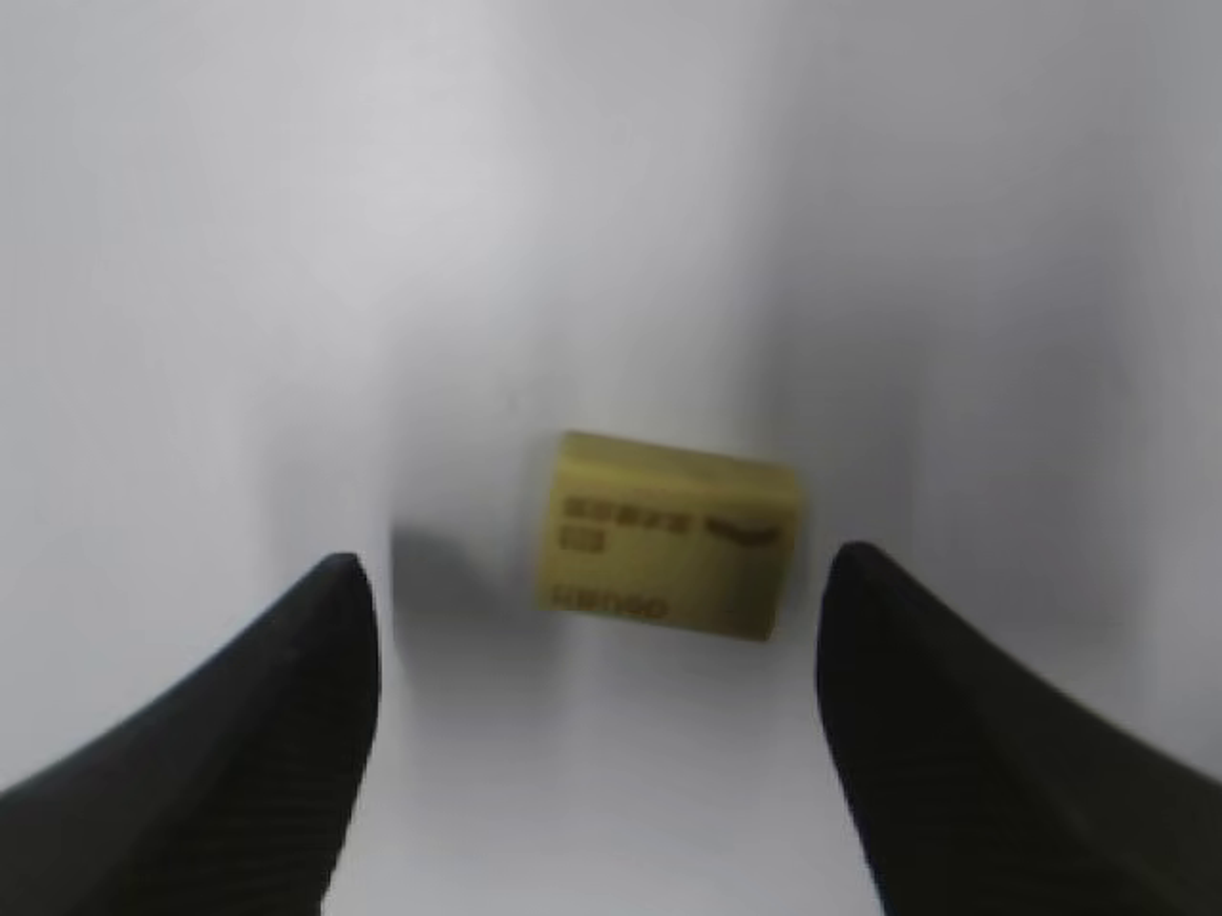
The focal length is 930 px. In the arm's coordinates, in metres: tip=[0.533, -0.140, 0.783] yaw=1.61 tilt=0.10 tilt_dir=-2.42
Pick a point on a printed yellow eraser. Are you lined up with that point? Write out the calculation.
Printed yellow eraser: at (673, 533)
Going straight down, the gripper lands at: (606, 618)
Offset right in the image ≈ 0.009 m
Offset up in the image ≈ 0.014 m
Image right, in the arm's axes = (cos(yaw), sin(yaw)) = (cos(1.61), sin(1.61)) = (-0.039, 0.999)
Image up, in the arm's axes = (-sin(yaw), cos(yaw)) = (-0.999, -0.039)
Move = offset right × image right + offset up × image up = 0.009 × (-0.039, 0.999) + 0.014 × (-0.999, -0.039) = (-0.014, 0.008) m
Goal = tip + move = (0.533, -0.140) + (-0.014, 0.008) = (0.519, -0.132) m
Length of the move = √((-0.014)² + 0.008²) = 0.016 m
Lined up (within 0.02 m)? 0.016 < 0.02, so yes
